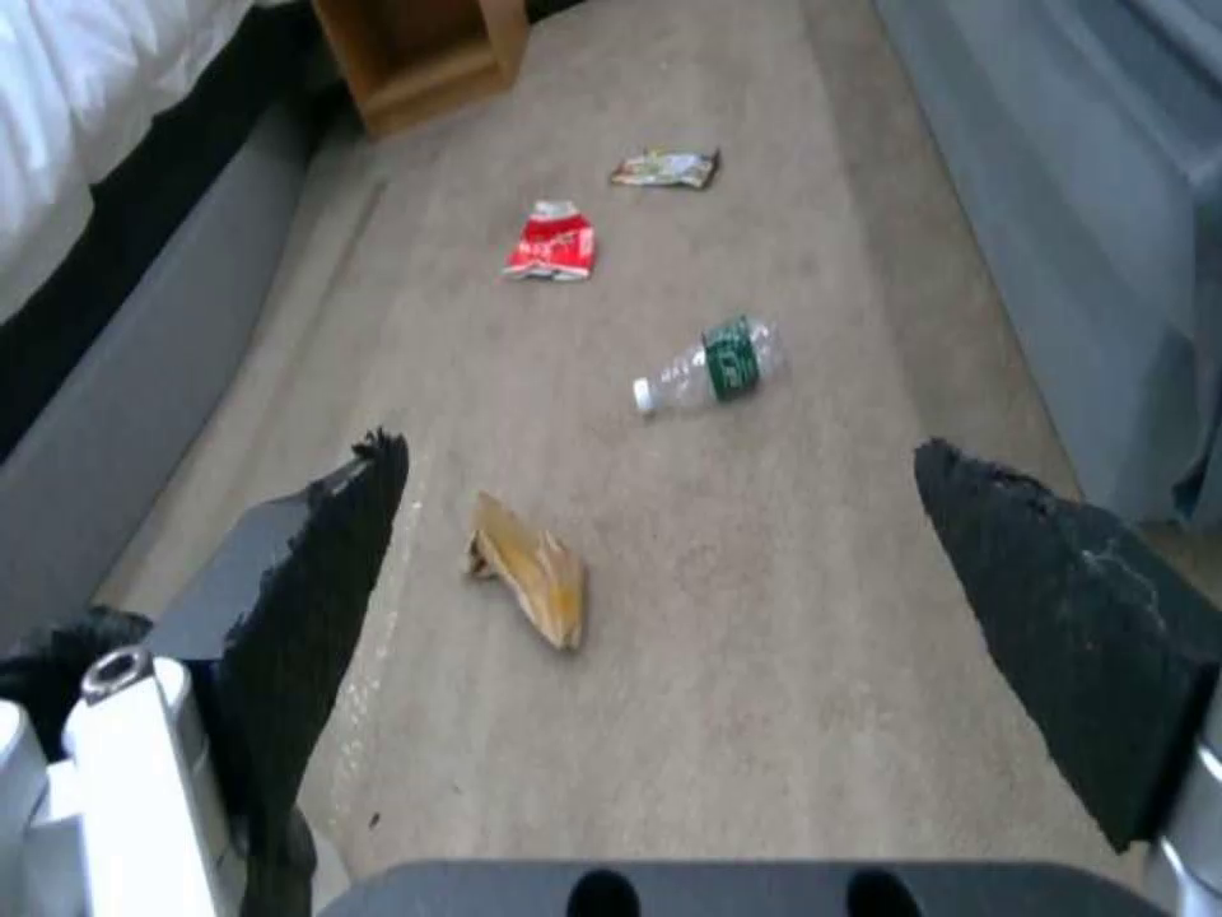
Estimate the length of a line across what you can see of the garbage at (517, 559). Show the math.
Physical size ≈ 15.5 cm
Edge pixels: (472, 521), (583, 616)
Apparent size = √((583 − 472)² + (616 − 521)²) = 146 px
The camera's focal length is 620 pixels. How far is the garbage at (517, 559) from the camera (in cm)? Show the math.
Depth = focal length × physical size ÷ apparent size = 620 × 15.5 ÷ 146 = 65.8 cm
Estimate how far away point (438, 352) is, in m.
0.984
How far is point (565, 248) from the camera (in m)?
0.993
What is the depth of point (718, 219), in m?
0.942
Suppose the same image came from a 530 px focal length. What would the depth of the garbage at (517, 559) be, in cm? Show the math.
Depth = focal length × physical size ÷ apparent size = 530 × 15.5 ÷ 146 = 56.3 cm
